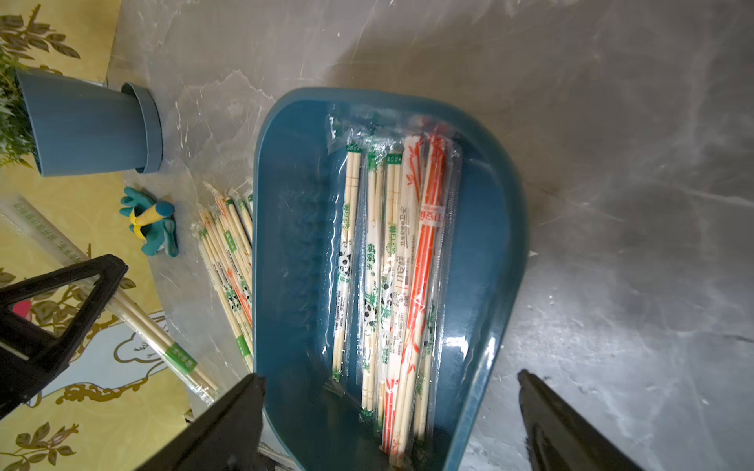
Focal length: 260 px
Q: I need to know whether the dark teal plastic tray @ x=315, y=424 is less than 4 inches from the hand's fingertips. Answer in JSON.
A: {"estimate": false}
